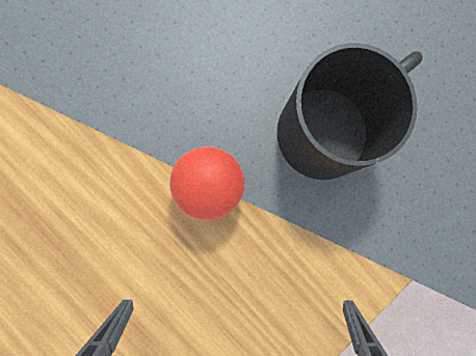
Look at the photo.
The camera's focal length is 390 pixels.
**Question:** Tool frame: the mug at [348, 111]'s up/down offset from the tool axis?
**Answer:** Up: 0.047 m

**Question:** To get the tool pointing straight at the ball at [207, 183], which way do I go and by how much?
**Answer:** Left: 0.028 m, then up: 0.014 m

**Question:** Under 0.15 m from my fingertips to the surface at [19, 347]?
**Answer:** No

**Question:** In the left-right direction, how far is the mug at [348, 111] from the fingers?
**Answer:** Right: 0.086 m

